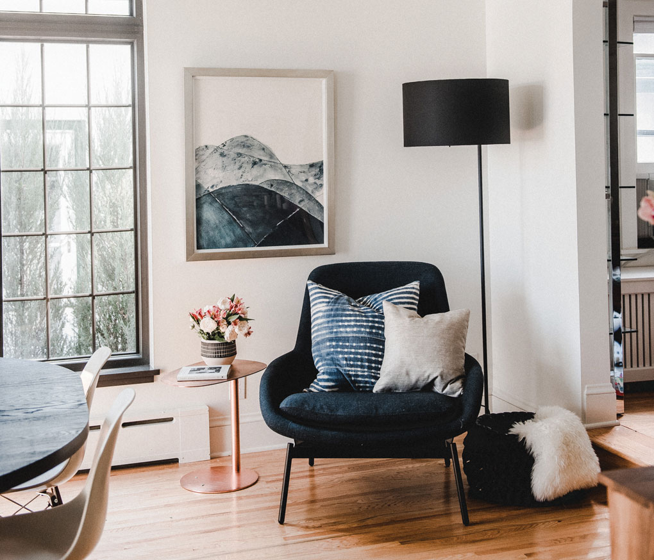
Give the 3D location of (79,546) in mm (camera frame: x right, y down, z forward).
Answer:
(-592, 639, 1553)

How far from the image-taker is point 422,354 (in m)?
2.95

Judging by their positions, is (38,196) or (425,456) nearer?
(425,456)

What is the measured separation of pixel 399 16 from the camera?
148 inches

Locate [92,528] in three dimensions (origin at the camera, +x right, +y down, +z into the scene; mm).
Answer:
(-565, 599, 1565)

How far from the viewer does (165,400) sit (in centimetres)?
351

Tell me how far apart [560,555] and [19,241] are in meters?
2.94

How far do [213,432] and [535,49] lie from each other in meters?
2.71

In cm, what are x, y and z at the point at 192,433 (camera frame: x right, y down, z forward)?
(-72, 82, 347)

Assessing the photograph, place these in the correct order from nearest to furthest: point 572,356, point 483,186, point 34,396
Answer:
point 34,396
point 572,356
point 483,186

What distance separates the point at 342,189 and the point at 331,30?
89cm

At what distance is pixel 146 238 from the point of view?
11.6 ft

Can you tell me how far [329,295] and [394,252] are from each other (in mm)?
728

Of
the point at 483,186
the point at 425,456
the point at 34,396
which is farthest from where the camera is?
the point at 483,186

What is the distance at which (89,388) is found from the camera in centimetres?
228

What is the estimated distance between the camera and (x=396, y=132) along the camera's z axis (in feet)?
12.5

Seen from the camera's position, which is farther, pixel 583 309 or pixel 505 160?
pixel 505 160

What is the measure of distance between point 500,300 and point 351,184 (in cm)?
115

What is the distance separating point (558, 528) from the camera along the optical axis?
2.68 meters

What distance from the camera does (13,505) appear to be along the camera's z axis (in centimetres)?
292

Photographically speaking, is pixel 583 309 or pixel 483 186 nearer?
pixel 583 309

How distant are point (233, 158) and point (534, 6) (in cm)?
181

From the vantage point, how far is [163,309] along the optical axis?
349cm
